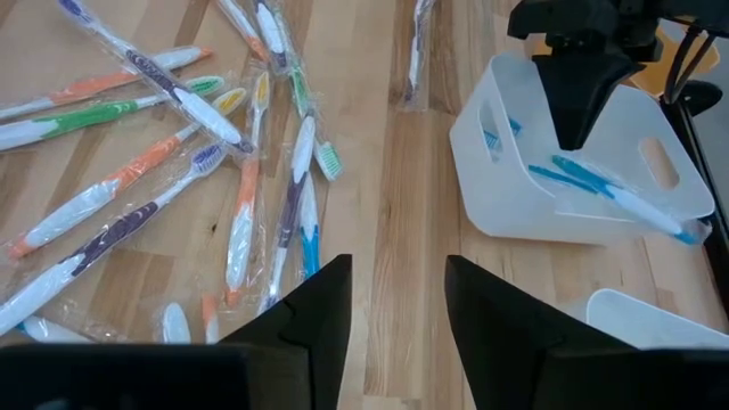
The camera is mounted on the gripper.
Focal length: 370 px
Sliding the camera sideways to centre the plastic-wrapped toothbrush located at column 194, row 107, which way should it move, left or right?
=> left
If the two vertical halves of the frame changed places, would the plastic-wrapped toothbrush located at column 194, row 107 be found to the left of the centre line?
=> no
